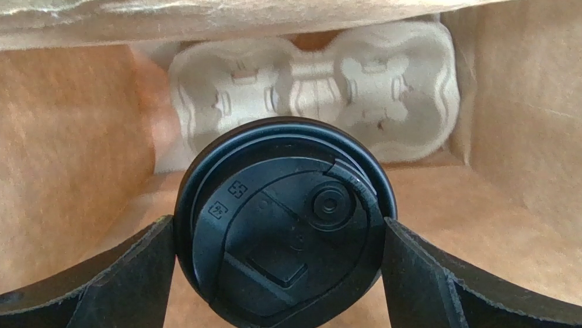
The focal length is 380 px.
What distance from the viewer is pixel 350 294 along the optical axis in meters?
0.14

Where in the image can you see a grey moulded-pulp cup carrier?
(394, 79)

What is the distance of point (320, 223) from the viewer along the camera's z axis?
0.13 metres

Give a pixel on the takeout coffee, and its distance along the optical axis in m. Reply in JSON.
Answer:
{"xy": [284, 228], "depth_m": 0.133}

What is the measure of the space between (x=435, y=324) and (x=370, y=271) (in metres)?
0.05

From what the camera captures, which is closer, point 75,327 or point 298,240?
point 75,327

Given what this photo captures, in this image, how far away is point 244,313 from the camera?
136 mm

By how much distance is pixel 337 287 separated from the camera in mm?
137

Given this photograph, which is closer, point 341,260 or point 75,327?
point 75,327

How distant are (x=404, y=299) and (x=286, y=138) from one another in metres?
0.07

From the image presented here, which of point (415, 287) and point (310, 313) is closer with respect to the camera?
point (415, 287)

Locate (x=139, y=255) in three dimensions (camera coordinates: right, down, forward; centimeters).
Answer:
(-4.1, 2.5, 10.2)

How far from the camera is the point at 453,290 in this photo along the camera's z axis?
0.272ft

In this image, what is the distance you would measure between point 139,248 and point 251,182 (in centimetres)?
4.2

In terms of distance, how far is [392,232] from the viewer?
12.7cm

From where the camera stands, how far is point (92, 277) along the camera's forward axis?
0.274ft

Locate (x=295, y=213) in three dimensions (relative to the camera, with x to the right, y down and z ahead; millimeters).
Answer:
(1, 17, 133)

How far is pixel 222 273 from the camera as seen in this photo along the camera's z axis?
0.13 metres
